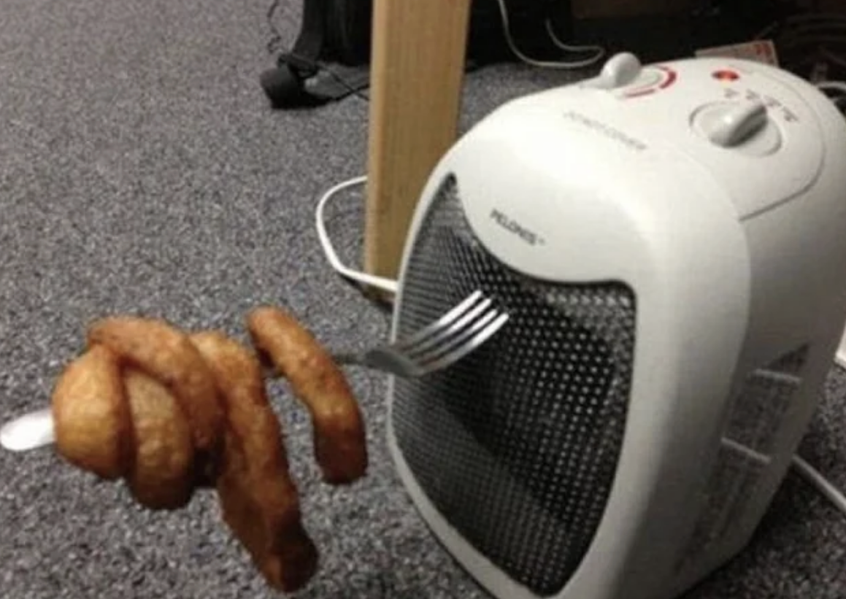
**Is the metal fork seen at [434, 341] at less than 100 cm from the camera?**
yes

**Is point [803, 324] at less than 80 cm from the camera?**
yes

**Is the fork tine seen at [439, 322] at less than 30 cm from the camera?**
no

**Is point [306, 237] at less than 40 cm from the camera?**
no

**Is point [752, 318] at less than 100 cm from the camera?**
yes

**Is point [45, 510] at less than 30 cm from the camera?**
no

